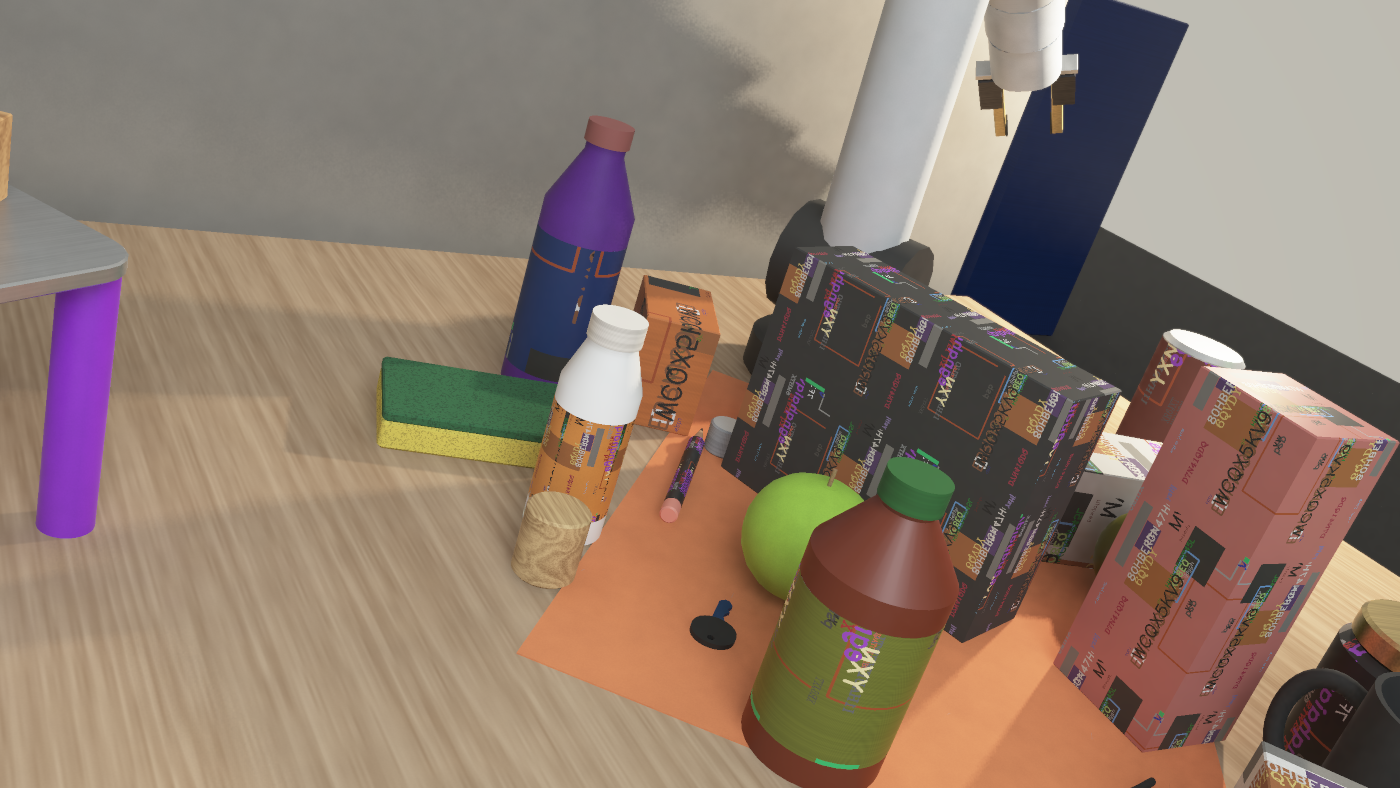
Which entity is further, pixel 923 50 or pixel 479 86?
pixel 479 86

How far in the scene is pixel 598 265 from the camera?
2.570 feet

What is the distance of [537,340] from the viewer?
0.802m

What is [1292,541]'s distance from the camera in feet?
1.985

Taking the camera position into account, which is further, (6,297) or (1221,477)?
(1221,477)

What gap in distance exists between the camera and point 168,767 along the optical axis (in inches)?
17.74

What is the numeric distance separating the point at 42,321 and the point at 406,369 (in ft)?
0.692

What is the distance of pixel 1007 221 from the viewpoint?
3637mm

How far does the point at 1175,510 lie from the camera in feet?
2.080

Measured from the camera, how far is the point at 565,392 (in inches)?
24.99

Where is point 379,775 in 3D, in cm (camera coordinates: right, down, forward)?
(-12.5, 14.9, 47.7)

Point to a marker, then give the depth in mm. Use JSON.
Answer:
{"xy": [682, 478], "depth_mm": 749}

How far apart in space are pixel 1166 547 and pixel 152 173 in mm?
742

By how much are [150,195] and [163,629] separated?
50.3cm

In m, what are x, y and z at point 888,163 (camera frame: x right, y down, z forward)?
(0.134, -0.164, 0.872)

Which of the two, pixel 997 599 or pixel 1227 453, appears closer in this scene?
pixel 1227 453

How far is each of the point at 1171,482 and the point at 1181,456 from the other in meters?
0.015

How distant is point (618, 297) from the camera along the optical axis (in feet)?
3.405
